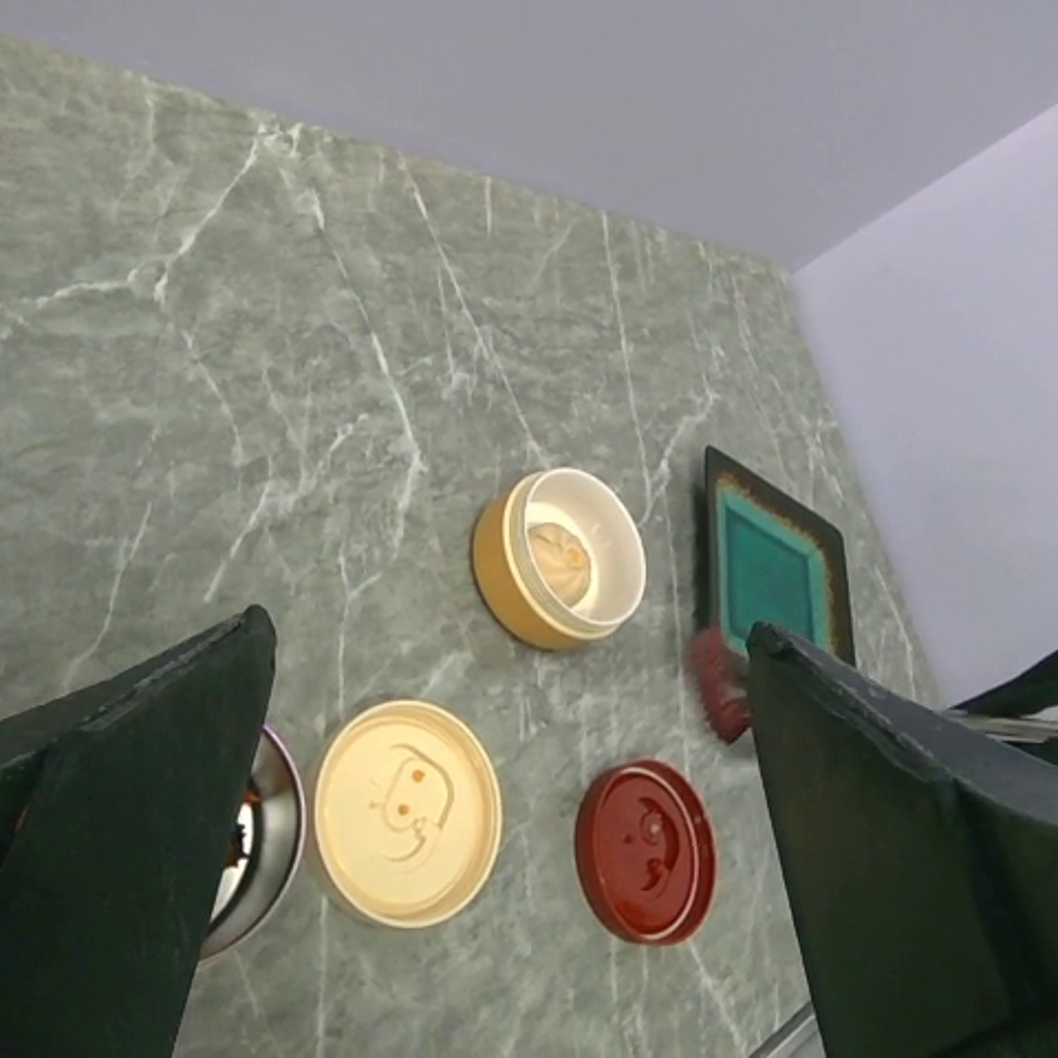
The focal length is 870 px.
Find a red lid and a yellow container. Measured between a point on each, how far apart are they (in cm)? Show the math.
Red lid: pixel (644, 849), depth ~ 57.5 cm
Yellow container: pixel (505, 578), depth ~ 53.9 cm
Difference across the image ~ 20.4 cm
Depth difference = 57.5 - 53.9 = 3.6 cm
Distance = sqrt(difference across the image**2 + depth difference**2) = sqrt(20.4**2 + 3.6**2) = 20.7 cm
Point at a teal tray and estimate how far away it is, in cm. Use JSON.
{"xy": [772, 569], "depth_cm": 79.1}
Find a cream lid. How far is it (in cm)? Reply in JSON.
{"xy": [406, 814], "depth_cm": 47.0}
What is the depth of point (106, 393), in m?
0.446
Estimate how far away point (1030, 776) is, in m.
0.082
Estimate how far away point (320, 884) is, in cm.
42.8
